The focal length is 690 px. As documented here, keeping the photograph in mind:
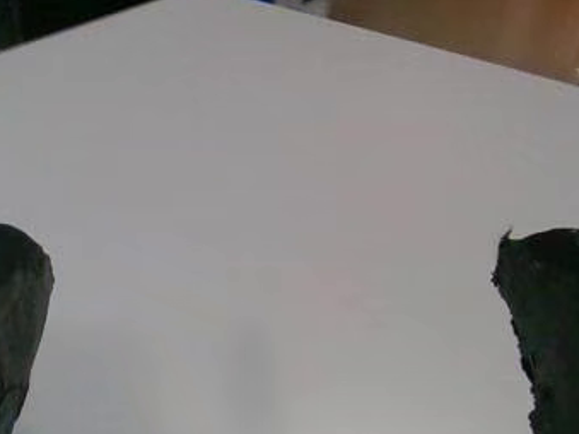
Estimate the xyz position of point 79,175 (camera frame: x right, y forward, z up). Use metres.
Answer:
(-0.116, 0.373, 0.023)

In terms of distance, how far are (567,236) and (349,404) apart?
189 millimetres

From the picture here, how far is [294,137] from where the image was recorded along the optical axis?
431 millimetres

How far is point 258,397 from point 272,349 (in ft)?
0.08

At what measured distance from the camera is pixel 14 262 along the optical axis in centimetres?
8.7

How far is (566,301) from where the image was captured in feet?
0.29

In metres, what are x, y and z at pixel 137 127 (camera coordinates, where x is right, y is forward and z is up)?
(-0.095, 0.425, 0.056)

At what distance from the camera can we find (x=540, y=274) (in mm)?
94

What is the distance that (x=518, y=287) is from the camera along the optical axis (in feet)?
0.33

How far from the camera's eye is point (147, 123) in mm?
428

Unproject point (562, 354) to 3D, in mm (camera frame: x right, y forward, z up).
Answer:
(34, 90, -17)

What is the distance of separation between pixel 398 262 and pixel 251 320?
84 mm

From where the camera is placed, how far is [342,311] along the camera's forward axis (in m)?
0.31

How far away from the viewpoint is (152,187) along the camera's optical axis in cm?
37.2

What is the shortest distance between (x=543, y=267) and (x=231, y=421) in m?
0.18

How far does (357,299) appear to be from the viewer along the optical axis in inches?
12.48

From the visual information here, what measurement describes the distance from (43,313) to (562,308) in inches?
2.78
